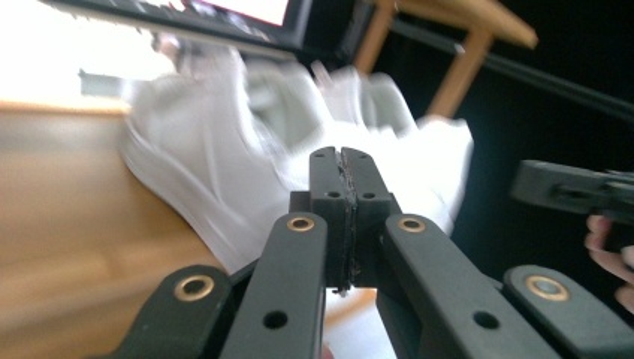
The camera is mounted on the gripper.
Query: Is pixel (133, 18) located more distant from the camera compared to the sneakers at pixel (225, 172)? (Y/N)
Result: Y
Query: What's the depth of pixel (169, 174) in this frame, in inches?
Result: about 8.3 in
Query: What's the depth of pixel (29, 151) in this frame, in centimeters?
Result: about 22.7 cm
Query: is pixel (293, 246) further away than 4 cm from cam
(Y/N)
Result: Y
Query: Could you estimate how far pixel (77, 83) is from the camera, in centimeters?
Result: about 150.0 cm
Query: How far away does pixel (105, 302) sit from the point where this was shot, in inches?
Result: about 6.1 in
